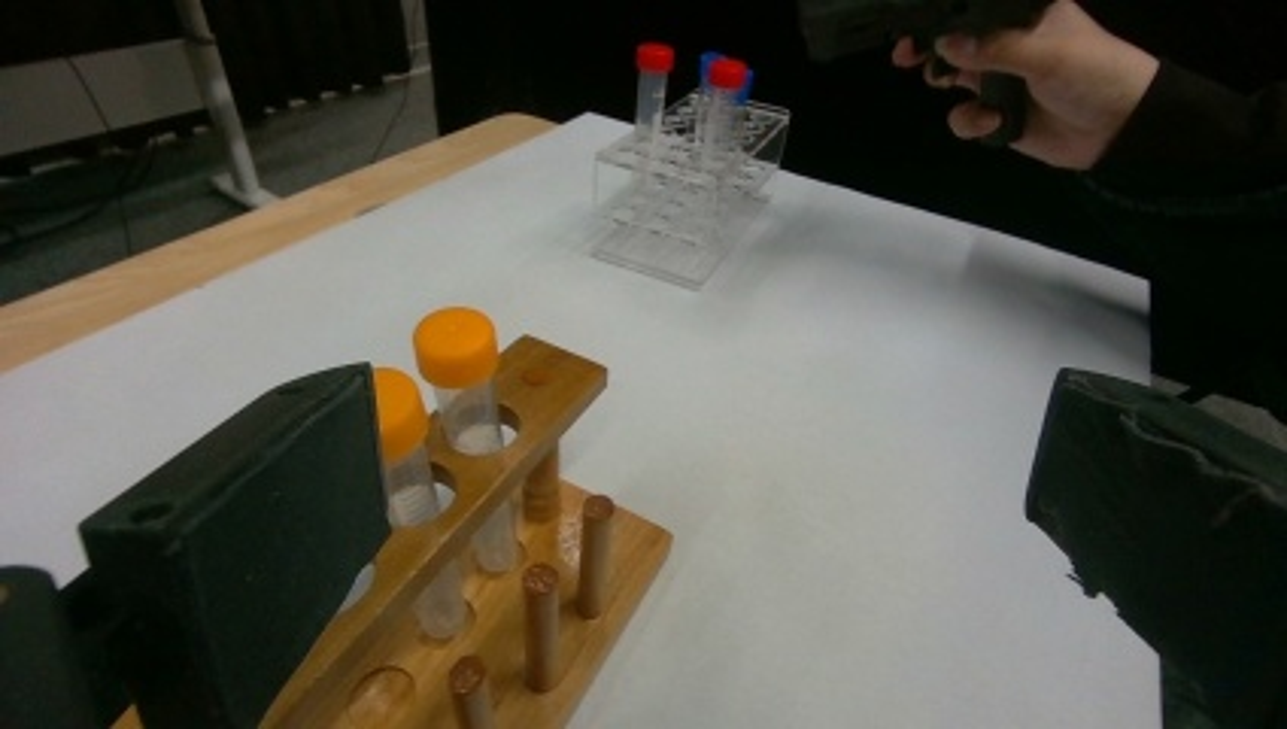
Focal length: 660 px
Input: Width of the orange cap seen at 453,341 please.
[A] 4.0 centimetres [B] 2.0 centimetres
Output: B
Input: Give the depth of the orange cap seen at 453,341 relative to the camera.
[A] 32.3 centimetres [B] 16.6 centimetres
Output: B
